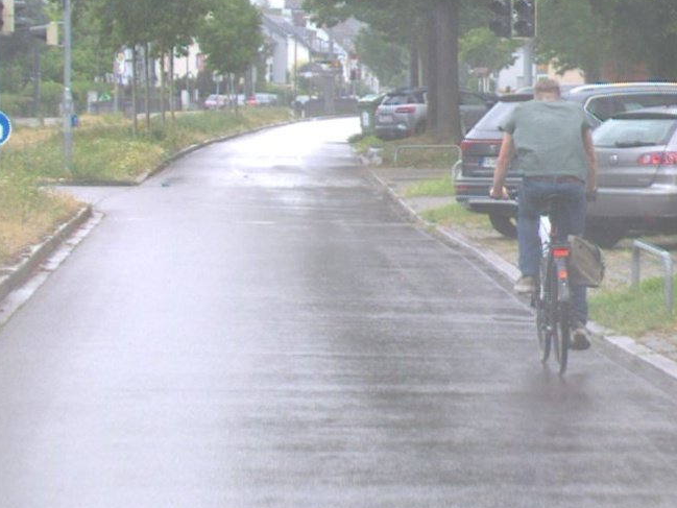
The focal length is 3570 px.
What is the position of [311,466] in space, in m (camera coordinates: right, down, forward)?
(-0.11, 0.86, 14.60)

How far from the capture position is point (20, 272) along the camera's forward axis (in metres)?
26.1

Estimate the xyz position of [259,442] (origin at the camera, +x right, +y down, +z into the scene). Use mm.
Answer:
(-341, 813, 15582)

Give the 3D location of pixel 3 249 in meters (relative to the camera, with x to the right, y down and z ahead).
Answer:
(-2.51, -0.03, 27.05)

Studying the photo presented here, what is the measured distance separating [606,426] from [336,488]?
263 inches

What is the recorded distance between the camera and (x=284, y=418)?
16509 mm

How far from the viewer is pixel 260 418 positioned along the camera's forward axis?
54.0 ft

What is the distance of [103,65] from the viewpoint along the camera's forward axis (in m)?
63.9

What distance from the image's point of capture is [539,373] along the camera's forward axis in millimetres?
19716

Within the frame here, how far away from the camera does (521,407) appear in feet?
56.2

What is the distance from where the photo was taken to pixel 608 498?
20.1m

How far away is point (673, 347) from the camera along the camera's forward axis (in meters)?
21.7

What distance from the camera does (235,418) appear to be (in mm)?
16557
